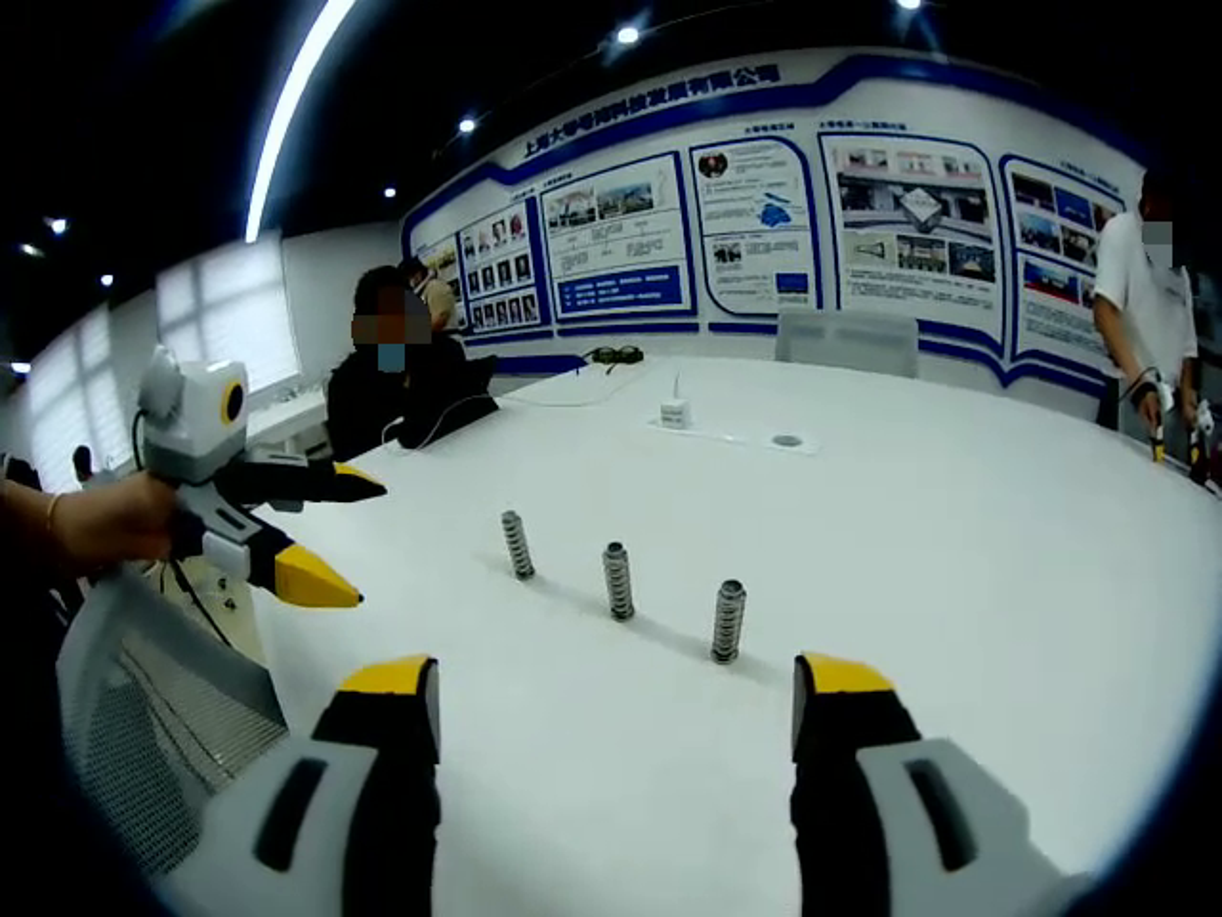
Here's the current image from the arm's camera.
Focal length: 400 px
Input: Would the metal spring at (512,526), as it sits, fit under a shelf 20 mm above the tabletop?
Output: No
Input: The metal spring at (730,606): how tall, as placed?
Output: ~55 mm
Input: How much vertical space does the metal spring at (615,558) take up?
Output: ~53 mm
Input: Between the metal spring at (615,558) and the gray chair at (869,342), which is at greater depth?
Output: The gray chair
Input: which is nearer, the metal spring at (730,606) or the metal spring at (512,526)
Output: The metal spring at (730,606)
